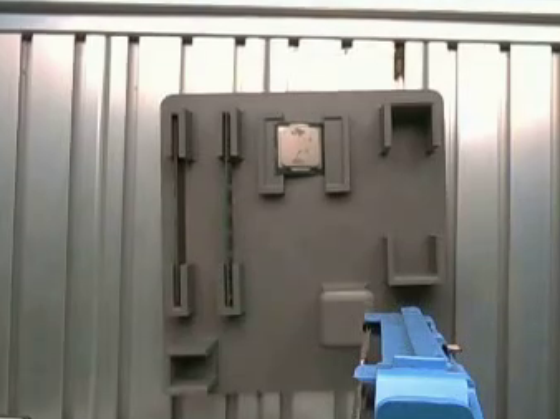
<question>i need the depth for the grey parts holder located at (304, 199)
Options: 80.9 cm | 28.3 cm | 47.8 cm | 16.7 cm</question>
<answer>47.8 cm</answer>
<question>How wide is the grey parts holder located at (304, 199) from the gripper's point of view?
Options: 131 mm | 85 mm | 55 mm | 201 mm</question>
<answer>201 mm</answer>
